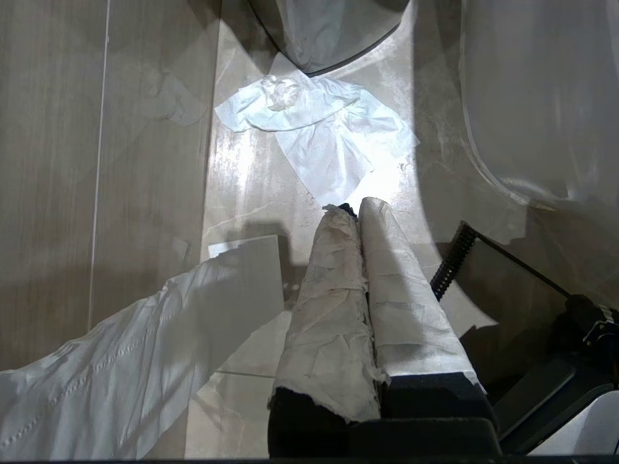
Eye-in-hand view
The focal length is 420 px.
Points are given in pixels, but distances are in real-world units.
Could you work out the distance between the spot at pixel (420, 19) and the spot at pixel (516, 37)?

0.168 m

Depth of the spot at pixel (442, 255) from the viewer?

0.603 m

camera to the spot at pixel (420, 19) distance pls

0.584 m

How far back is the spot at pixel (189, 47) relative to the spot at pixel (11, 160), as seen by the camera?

0.238 m

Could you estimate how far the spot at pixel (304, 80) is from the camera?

0.567 m

